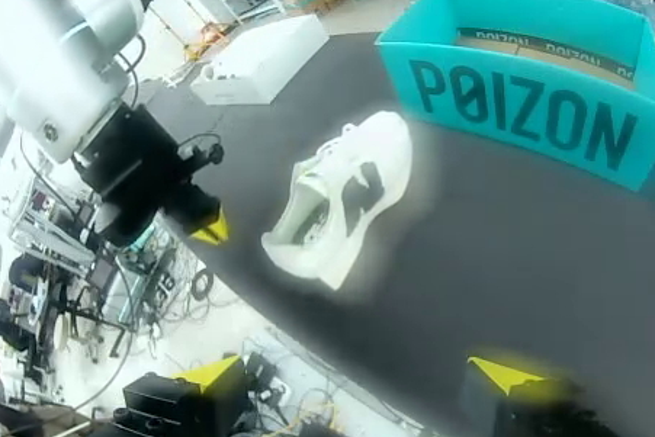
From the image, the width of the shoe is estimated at 12.7 cm.
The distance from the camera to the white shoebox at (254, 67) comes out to 62.6 cm.
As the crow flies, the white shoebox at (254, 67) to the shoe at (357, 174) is 50.5 cm.
